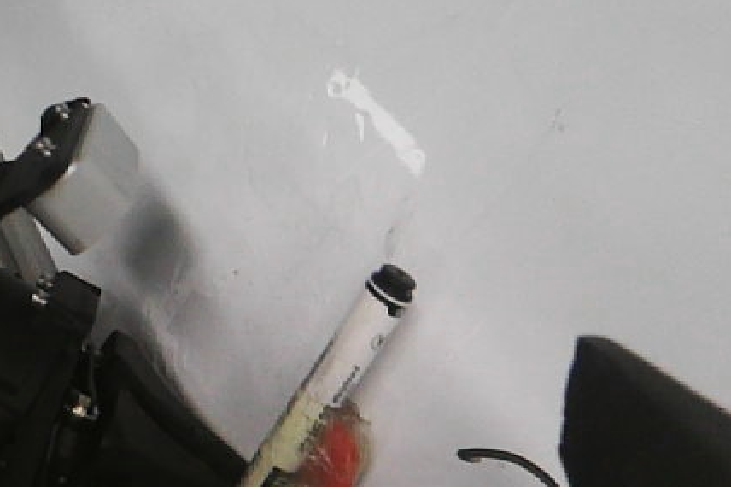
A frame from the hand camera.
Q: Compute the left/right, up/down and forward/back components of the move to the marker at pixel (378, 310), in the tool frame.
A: The fingertips will meet the marker at pixel (378, 310) after a gripper-frame move of 0.041m right, 0.068m down and 0.148m forward.
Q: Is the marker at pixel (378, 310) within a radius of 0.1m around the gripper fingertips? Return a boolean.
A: False
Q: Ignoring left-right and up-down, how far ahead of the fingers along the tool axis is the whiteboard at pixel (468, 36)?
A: The approach-axis offset between the TCP and the whiteboard is 0.204m.
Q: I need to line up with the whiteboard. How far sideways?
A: The sideways correction needed to align the end effector with the whiteboard is 0.078m right.
